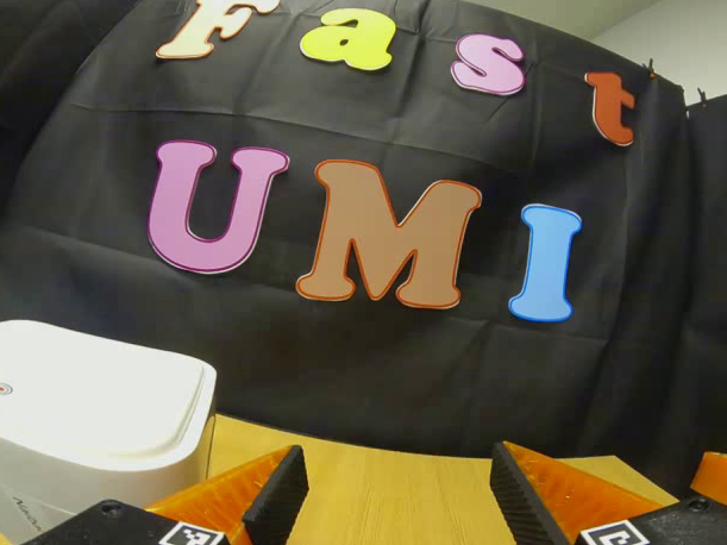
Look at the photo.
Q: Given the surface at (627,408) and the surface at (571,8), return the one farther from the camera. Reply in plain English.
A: Probably the surface at (571,8).
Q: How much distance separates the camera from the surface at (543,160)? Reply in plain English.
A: 27.7 inches, roughly.
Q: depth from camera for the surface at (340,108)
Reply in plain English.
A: The surface at (340,108) sits about 27.7 inches away.
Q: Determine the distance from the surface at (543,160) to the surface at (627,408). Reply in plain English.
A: About 26.2 inches, straight-line.
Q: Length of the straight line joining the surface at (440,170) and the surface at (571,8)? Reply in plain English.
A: About 61.0 inches, straight-line.
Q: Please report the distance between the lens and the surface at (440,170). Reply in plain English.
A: The depth is 27.3 inches.
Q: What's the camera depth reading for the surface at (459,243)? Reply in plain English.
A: Approximately 27.0 inches.
